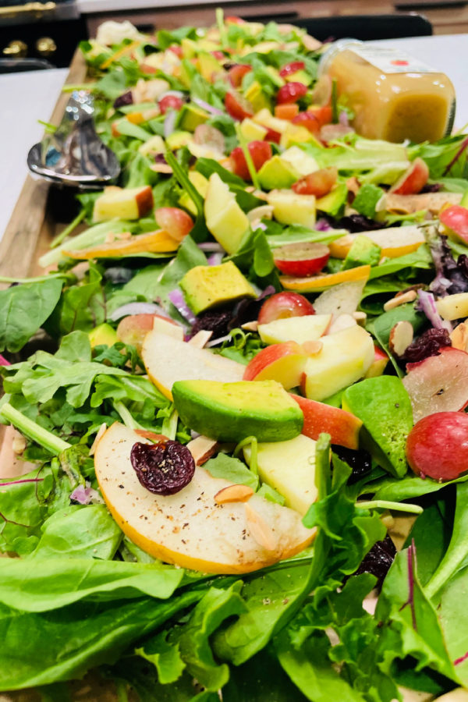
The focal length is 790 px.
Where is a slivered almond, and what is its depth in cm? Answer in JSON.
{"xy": [260, 530], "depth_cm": 26.5}
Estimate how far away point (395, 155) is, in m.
0.49
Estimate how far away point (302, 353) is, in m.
0.32
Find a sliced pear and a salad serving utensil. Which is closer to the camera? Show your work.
Sliced pear: at (194, 516), depth ≈ 27.6 cm
Salad serving utensil: at (75, 150), depth ≈ 52.8 cm
Depths: 27.6 < 52.8
Closer to the camera: sliced pear
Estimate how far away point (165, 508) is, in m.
0.28
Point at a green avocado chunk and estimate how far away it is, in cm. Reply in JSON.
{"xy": [238, 409], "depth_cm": 28.8}
